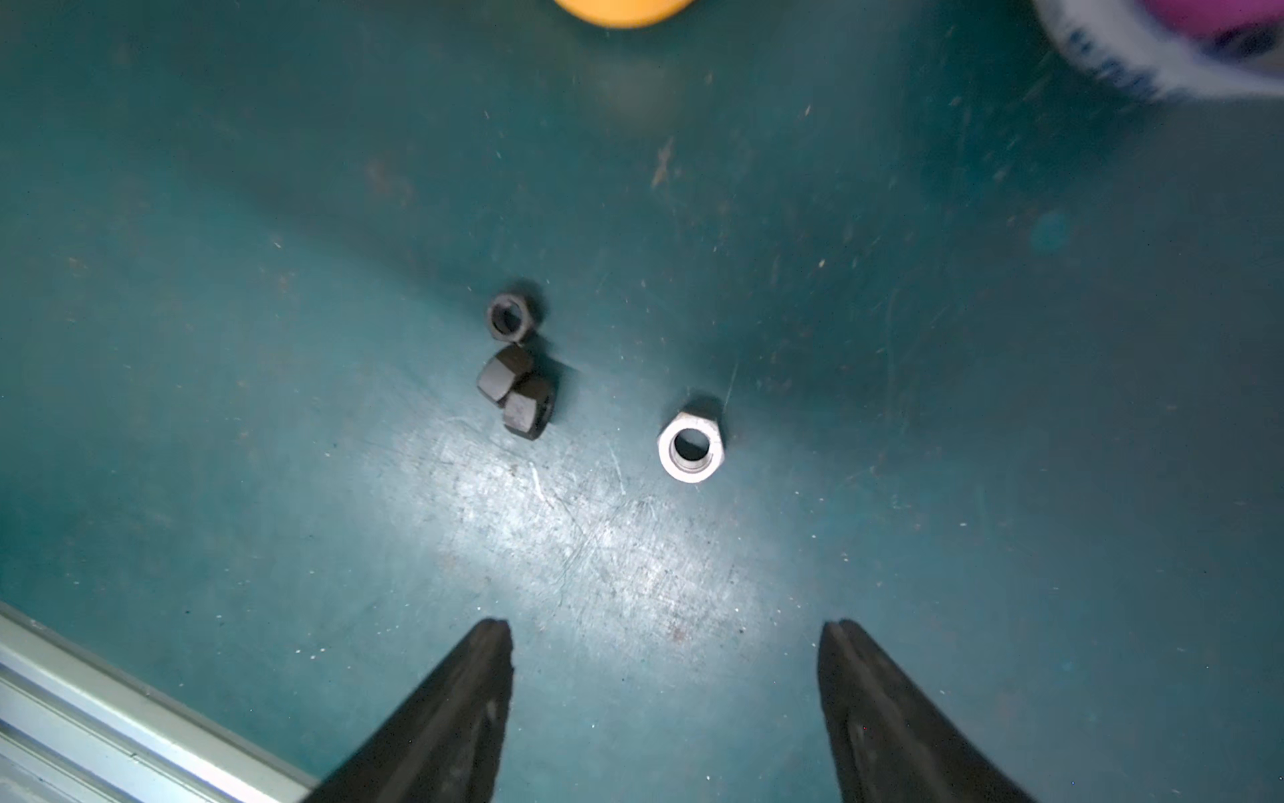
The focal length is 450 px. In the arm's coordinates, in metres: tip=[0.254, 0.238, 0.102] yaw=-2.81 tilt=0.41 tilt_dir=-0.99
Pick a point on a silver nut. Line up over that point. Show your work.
Silver nut: pixel (690, 446)
Where the gripper would land: (677, 513)
Gap right in the picture ≈ 0.005 m
Gap up in the picture ≈ 0.026 m
Picture right, in the arm's axes = (cos(yaw), sin(yaw)) = (cos(-2.81), sin(-2.81)) = (-0.946, -0.326)
Picture up, in the arm's axes = (-sin(yaw), cos(yaw)) = (0.326, -0.946)
Move = gap right × picture right + gap up × picture up = 0.005 × (-0.946, -0.326) + 0.026 × (0.326, -0.946) = (0.004, -0.026) m
Target = tip + move = (0.254, 0.238) + (0.004, -0.026) = (0.258, 0.212) m
Length of the move = √(0.004² + (-0.026)²) = 0.026 m
Already lined up (within 0.02 m)? 0.026 ≥ 0.02, so no
